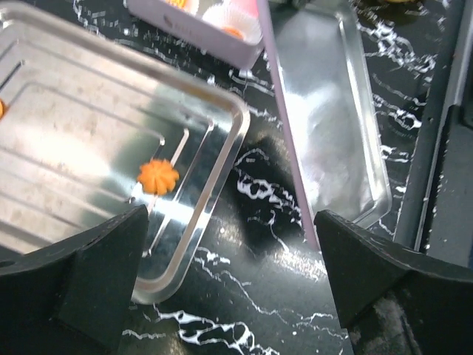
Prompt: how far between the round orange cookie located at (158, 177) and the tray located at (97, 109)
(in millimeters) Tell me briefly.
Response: roughly 117 millimeters

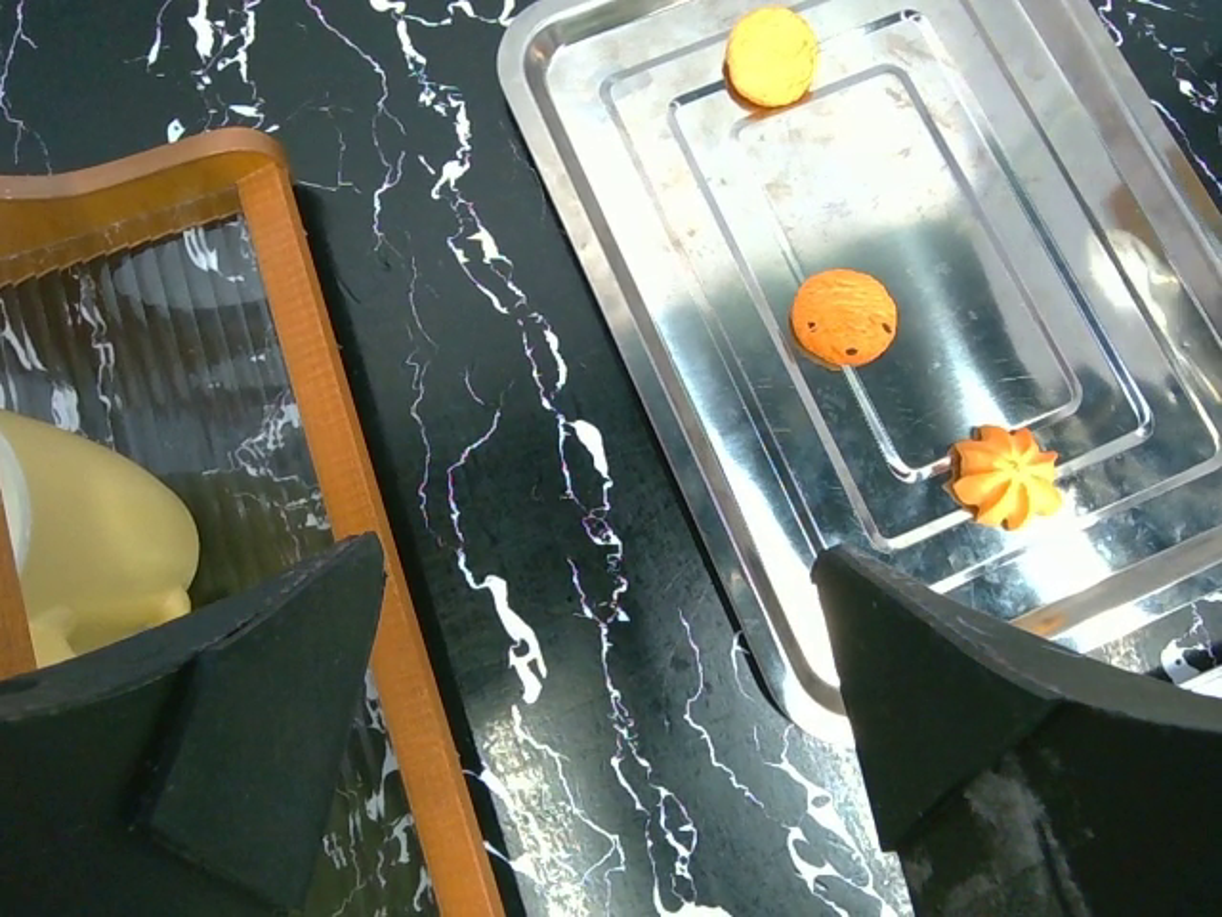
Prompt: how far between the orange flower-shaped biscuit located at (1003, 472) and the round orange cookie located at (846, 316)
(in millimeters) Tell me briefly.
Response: roughly 88 millimeters

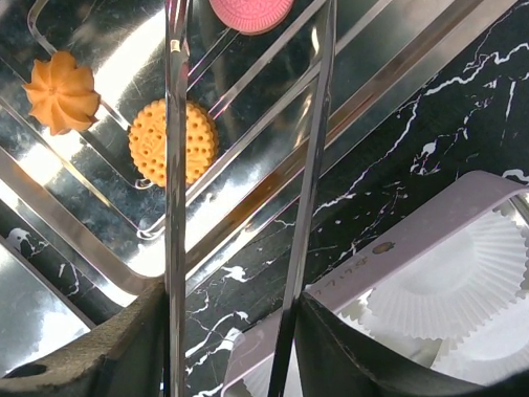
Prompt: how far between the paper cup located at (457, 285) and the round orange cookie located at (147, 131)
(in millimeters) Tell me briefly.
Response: roughly 194 millimeters

